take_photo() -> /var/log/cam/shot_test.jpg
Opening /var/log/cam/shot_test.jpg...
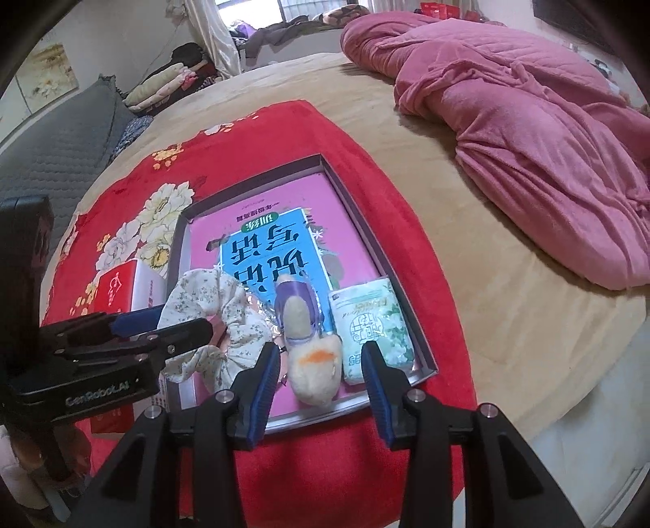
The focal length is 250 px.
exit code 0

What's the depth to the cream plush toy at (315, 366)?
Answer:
14.5 centimeters
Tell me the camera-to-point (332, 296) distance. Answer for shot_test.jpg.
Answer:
20.5 centimeters
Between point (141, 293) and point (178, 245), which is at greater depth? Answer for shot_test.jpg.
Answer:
point (178, 245)
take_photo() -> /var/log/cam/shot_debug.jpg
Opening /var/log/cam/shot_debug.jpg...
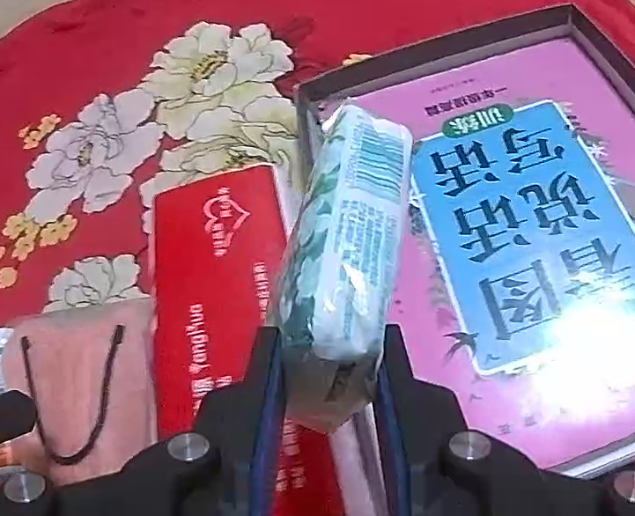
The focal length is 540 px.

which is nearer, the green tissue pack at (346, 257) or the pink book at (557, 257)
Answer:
the green tissue pack
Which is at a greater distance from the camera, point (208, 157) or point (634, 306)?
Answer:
point (208, 157)
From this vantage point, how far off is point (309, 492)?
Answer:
18.2 centimeters
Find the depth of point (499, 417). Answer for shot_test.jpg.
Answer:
5.9 centimeters
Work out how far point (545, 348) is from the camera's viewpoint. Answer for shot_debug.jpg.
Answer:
25.5 centimeters
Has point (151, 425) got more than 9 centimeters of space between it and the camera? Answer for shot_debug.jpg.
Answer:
yes
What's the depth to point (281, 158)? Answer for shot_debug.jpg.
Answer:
38.3 centimeters
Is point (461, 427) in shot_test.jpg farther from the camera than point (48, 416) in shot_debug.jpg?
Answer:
no
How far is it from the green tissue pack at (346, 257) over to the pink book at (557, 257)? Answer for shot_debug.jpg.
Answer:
20.5 centimeters
